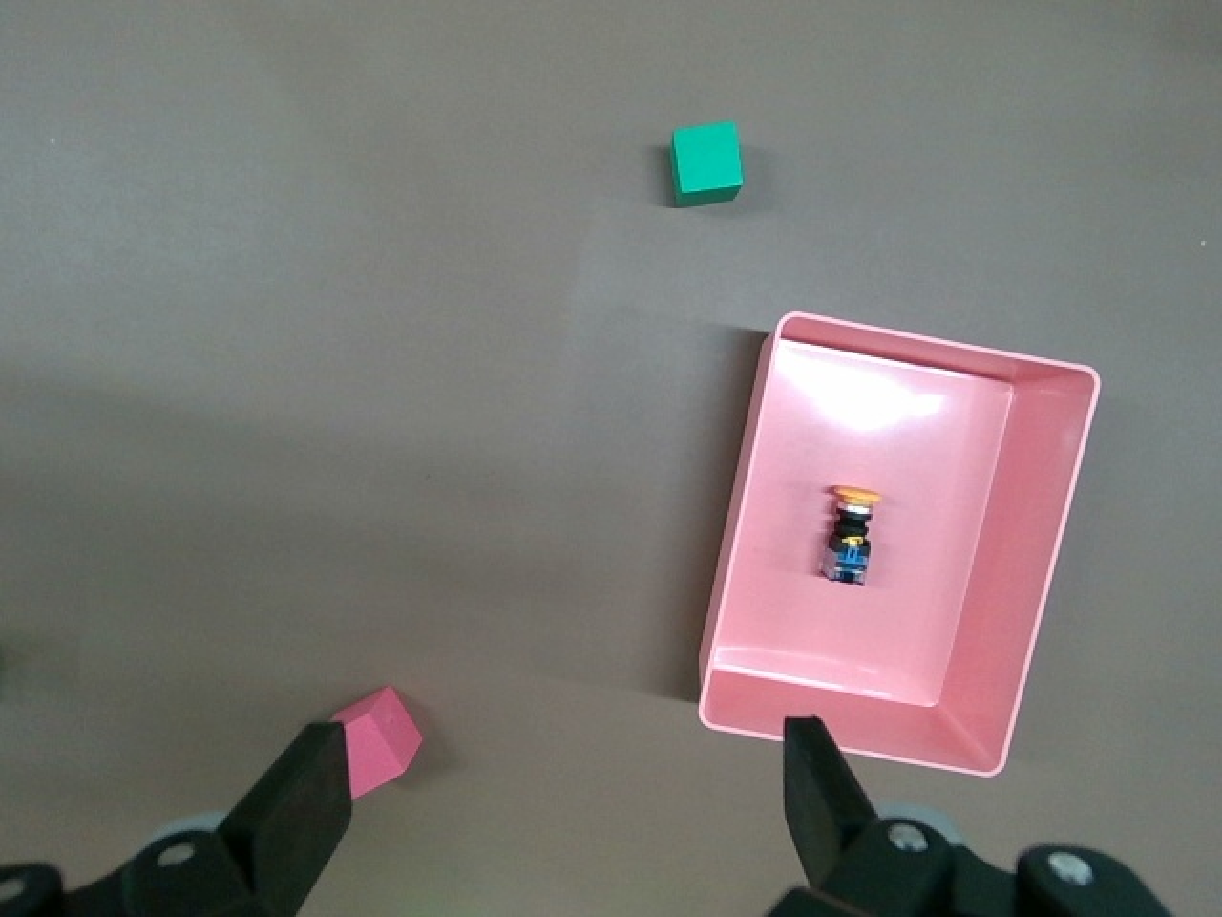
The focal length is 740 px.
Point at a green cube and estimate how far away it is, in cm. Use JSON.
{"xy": [707, 161], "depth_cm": 57.9}
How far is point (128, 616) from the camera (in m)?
0.667
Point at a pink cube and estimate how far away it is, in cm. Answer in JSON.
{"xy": [379, 730], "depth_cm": 60.6}
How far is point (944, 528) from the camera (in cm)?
64.9
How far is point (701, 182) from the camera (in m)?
0.581
